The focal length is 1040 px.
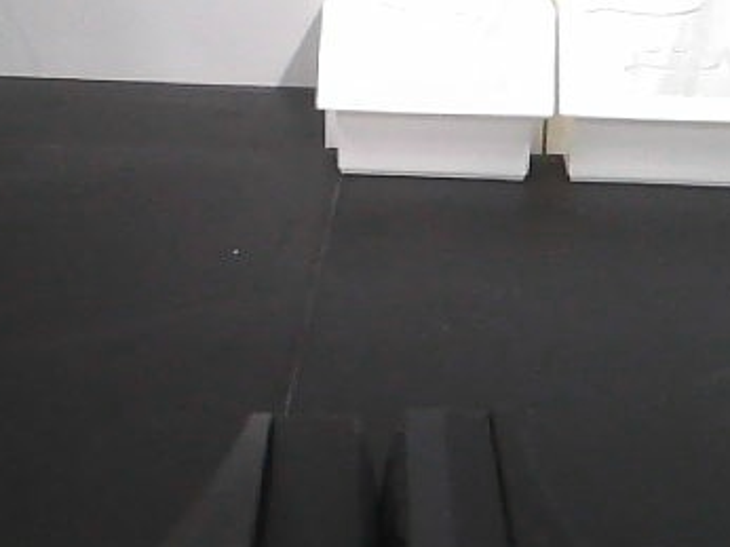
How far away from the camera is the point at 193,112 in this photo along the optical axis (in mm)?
828

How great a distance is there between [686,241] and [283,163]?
10.92 inches

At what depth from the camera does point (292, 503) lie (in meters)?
0.10

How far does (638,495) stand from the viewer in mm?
411

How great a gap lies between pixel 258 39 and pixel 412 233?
1.094 ft

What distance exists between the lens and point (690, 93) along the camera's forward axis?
730mm

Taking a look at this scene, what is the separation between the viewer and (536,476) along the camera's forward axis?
1.376 ft

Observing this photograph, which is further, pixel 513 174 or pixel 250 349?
pixel 513 174

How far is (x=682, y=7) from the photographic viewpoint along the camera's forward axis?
802 mm

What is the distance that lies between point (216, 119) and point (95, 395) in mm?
387

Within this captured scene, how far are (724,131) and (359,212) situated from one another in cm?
24.4

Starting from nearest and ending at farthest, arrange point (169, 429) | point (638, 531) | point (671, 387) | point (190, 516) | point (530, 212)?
point (190, 516)
point (638, 531)
point (169, 429)
point (671, 387)
point (530, 212)

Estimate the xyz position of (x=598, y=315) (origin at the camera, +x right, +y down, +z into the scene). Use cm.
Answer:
(12.1, 2.2, 53.8)

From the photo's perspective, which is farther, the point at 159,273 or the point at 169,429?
the point at 159,273

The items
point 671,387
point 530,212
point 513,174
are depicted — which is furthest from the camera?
point 513,174

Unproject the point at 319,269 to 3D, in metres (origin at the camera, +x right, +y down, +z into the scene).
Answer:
(-0.025, -0.003, 0.580)

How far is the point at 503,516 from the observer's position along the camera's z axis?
95mm

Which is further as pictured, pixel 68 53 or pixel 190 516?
pixel 68 53

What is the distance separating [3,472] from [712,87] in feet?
1.83

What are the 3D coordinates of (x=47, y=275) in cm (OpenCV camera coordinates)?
(-17.2, 0.1, 57.0)

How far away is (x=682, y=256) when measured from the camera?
23.72 inches

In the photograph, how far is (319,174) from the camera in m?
0.71

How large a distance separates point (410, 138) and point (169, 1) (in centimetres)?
29.8
